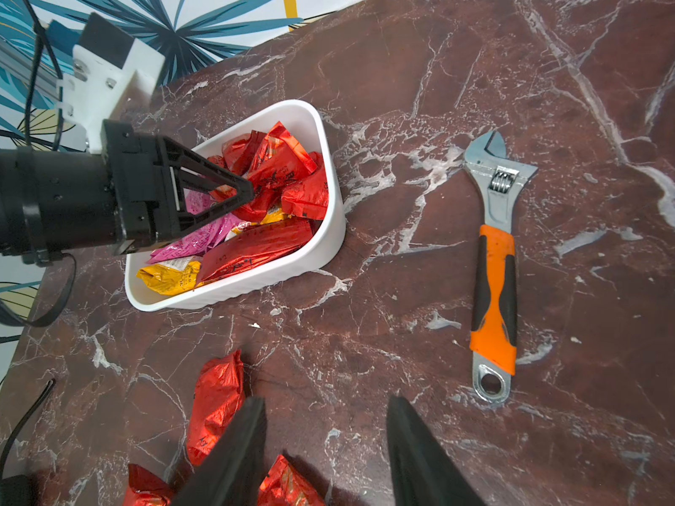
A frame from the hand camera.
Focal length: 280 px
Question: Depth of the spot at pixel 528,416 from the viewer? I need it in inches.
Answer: 7.8in

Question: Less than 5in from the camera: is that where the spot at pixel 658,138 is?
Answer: no

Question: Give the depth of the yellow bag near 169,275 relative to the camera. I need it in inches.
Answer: 11.4in

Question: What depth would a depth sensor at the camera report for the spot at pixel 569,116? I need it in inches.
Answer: 9.7in

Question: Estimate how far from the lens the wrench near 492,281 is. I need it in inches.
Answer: 8.6in

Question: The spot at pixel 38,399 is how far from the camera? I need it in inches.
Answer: 14.7in

